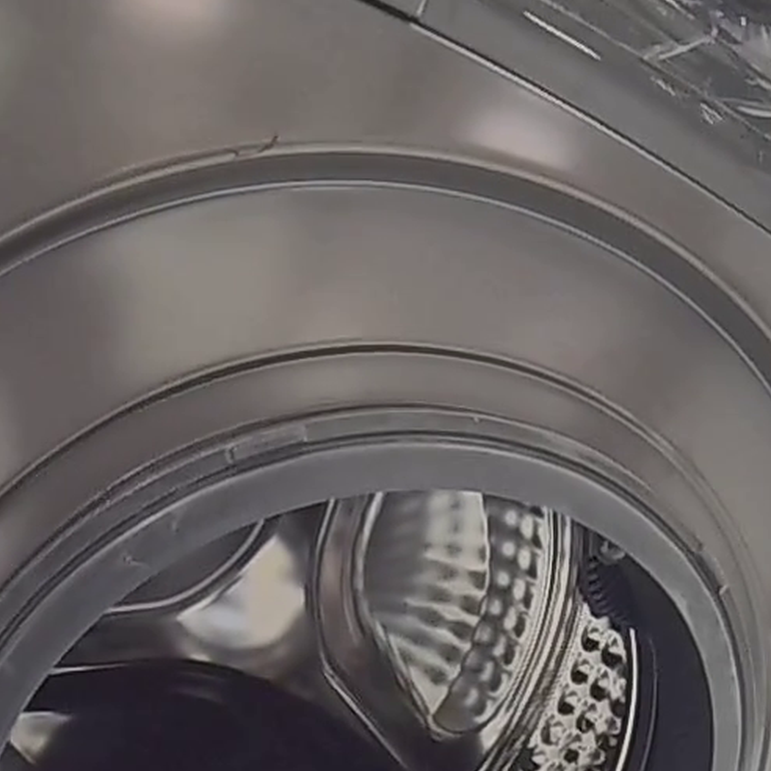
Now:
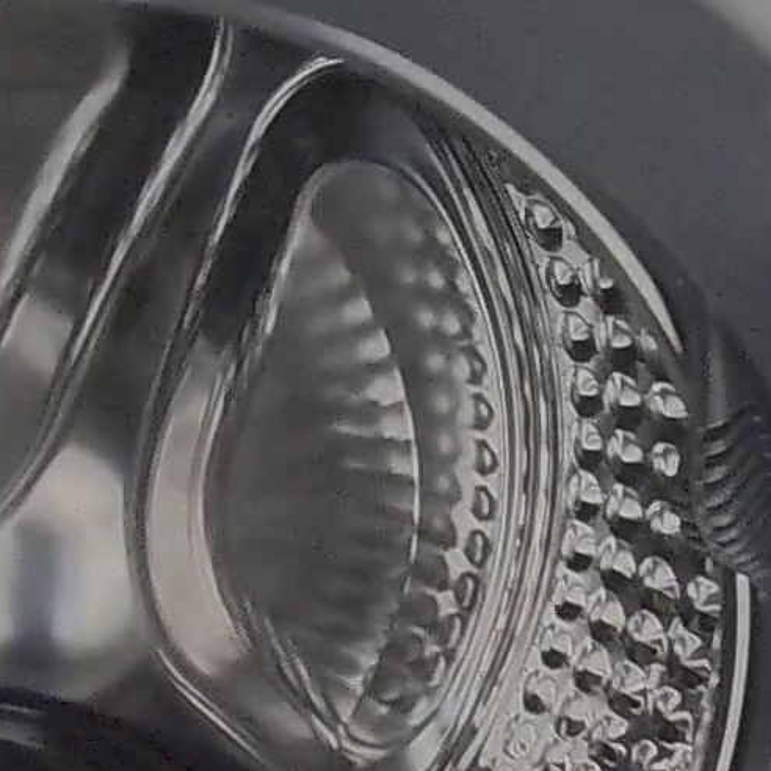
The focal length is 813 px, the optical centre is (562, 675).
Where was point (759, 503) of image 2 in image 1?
[606, 595]
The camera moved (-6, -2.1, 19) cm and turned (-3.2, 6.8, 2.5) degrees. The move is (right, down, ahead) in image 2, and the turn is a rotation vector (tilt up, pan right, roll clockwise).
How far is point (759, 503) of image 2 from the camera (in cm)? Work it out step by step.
Same point in image 1: (606, 595)
Lens distortion: small
Without the rotation = (606, 595) rotated by (3.2, -6.8, -2.5) degrees = (505, 549)
Parallax in x = 505 - 759 = -254 px
Pixels from centre = 505 - 562 = -57 px
Depth = (focal length * move right - pixels from centre * move ahead) / parallax = (813 * (-6) - (-57) * 19) / (-254) = (-4878 - (-1083)) / (-254) = -3795 / (-254) = 14.9 cm
